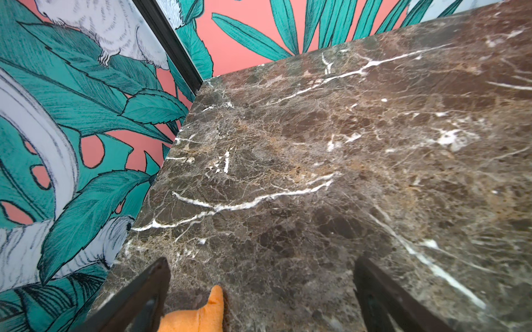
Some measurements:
> The orange plush toy at pixel <201, 316> — how far ahead of the fingertips along the approach axis? I need it in centimeters.
In the pointing direction, the distance still to close between the jaws and the orange plush toy at pixel <201, 316> is 2.5 cm.
> How much left-right adjustment before the fingers are lined up with the orange plush toy at pixel <201, 316>? I need it in centimeters.
The horizontal offset in the image from the tool tip to the orange plush toy at pixel <201, 316> is 4.9 cm to the left.
